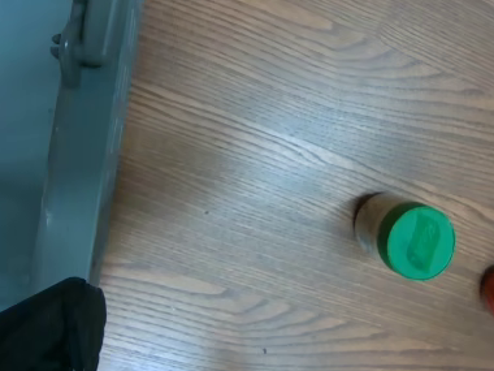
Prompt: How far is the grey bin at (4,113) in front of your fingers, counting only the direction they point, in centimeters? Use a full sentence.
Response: The approach-axis offset between the TCP and the grey bin at (4,113) is 26.7 cm.

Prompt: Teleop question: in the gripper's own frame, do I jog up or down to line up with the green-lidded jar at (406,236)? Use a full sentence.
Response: For pointing at the green-lidded jar at (406,236), the required vertical shift in the gripper frame is down.

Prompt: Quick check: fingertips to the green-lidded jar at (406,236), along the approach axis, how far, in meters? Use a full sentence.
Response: Ignoring sideways offset, the green-lidded jar at (406,236) is ahead of the fingertips along the gripper's axis by 0.223 m.

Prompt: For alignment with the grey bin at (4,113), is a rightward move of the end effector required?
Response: no

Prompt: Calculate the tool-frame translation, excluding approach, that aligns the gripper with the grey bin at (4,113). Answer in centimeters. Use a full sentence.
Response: The in-plane displacement from the gripper axis to the grey bin at (4,113) amounts to 25.4 cm left and 5.4 cm down.

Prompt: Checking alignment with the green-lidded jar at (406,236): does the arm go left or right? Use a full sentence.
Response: Aligning the TCP with the green-lidded jar at (406,236) requires a shift to the right.

